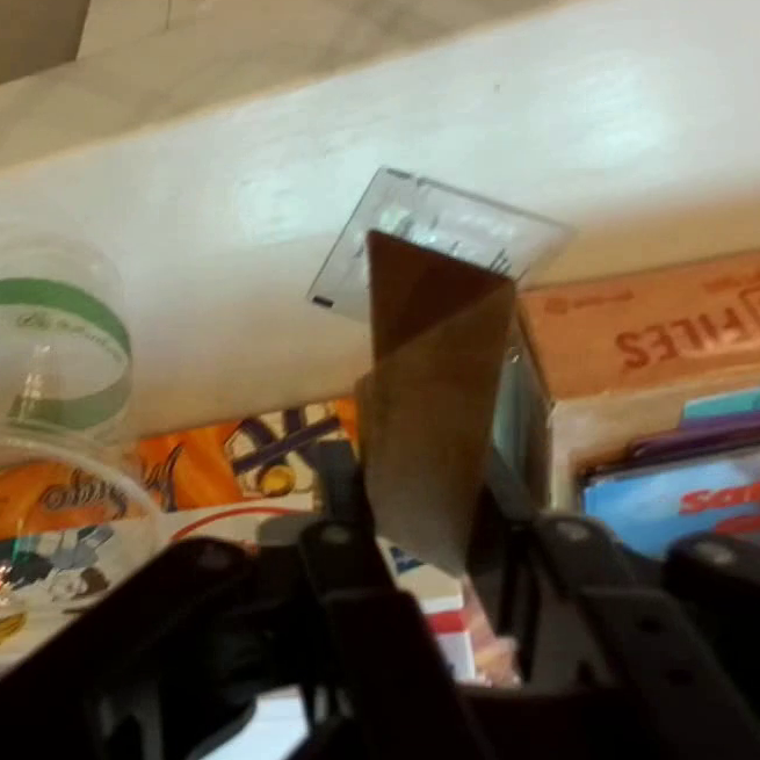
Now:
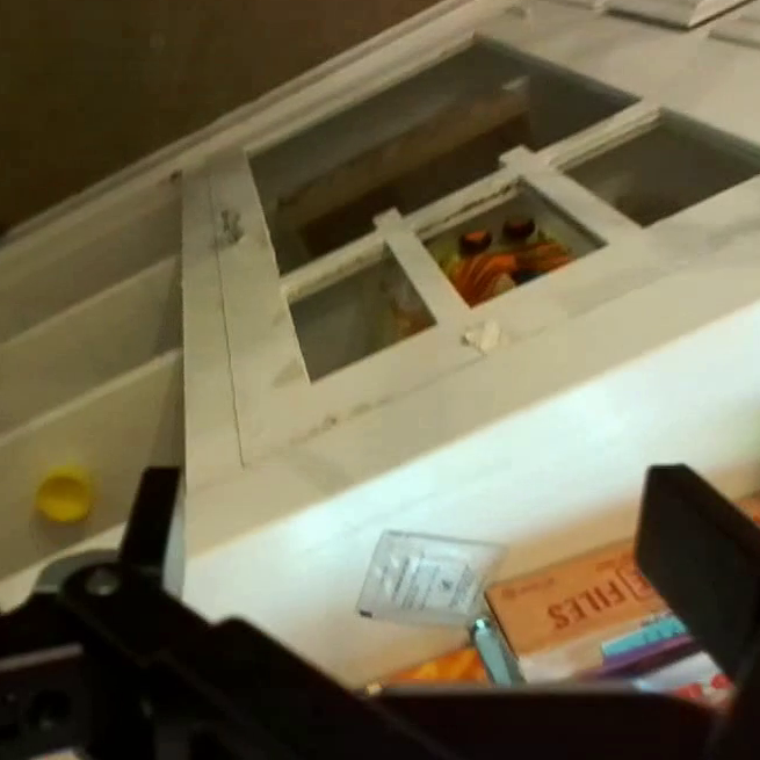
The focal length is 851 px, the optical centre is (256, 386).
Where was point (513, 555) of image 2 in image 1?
[581, 244]
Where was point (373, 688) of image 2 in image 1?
[311, 415]
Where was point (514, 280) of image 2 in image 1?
out of view
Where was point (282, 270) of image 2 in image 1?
out of view
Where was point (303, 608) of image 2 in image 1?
[225, 278]
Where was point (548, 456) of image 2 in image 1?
[706, 71]
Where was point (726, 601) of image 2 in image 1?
on the gripper
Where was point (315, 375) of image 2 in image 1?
out of view
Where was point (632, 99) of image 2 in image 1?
out of view
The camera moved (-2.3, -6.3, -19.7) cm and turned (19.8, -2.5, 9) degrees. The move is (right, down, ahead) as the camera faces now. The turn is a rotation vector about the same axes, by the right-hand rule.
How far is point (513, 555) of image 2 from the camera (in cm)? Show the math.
Match in image 1: (581, 244)
Lens distortion: small
Corrected for the turn = (581, 244) rotated by (-19.8, 2.5, -9) degrees = (618, 487)
Parallax in x = 618 - 513 = 105 px
Pixels from centre = 618 - 256 = 362 px
Depth = (focal length · move right - pixels from centre · move ahead) / parallax = (851 · (-2.3) - 362 · (-19.7)) / 105 = (-1957.3 - (-7131.4)) / 105 = 5174.1 / 105 = 49.3 cm
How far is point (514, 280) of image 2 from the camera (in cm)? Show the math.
Match in image 1: out of view, so can't triangulate
Depth ≈ 74.8 cm
